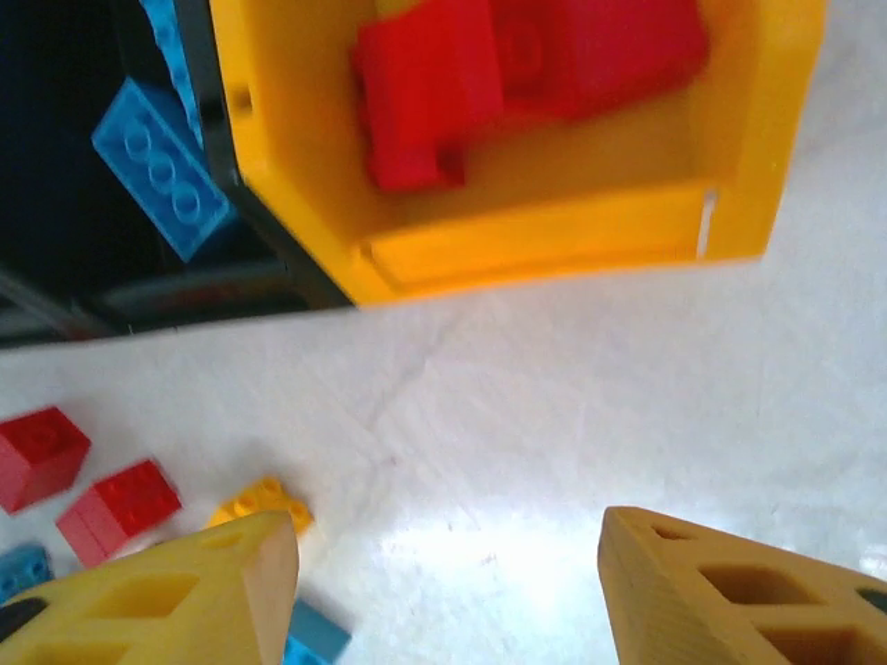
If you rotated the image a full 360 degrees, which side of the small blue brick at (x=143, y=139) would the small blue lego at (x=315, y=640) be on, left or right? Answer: right
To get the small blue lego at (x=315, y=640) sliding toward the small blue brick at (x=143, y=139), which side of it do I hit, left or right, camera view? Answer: right
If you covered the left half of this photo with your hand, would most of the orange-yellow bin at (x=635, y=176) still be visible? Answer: yes
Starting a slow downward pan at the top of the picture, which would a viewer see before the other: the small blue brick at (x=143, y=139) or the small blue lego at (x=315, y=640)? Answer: the small blue brick
